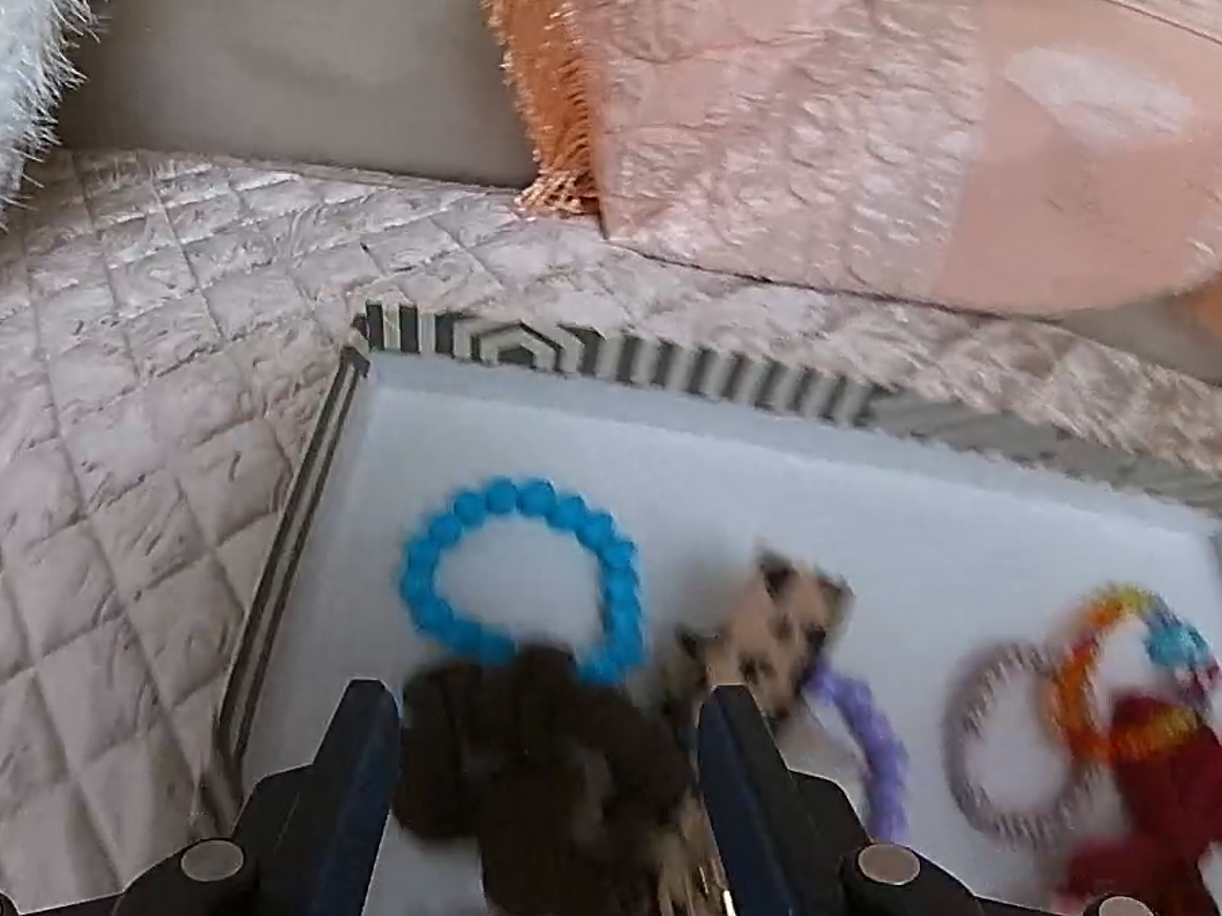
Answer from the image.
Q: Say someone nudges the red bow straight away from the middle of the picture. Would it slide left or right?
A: right
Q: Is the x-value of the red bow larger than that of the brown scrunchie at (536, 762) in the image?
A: yes
